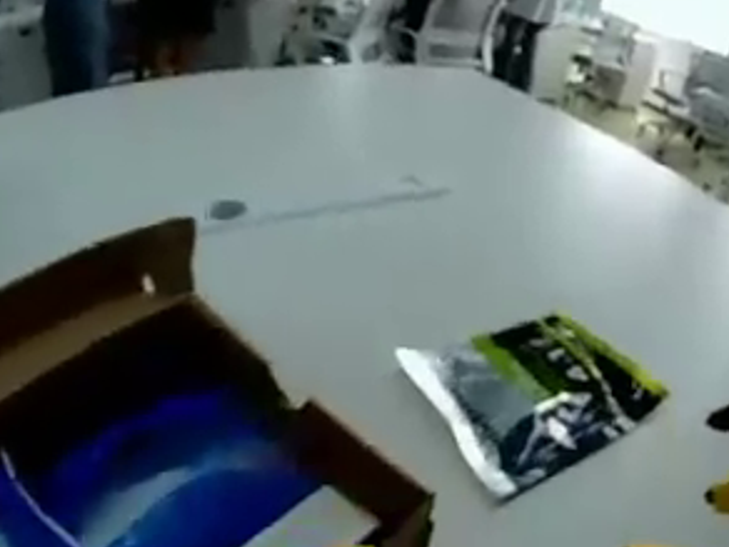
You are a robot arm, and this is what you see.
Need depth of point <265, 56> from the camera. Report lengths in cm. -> 271.6 centimeters
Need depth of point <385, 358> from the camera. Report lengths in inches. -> 13.8 inches
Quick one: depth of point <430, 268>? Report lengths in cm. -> 44.4 centimeters
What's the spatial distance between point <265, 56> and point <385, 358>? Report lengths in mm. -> 2734 millimeters
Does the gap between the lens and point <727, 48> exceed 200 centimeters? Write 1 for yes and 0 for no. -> 1
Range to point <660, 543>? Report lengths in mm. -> 230 millimeters
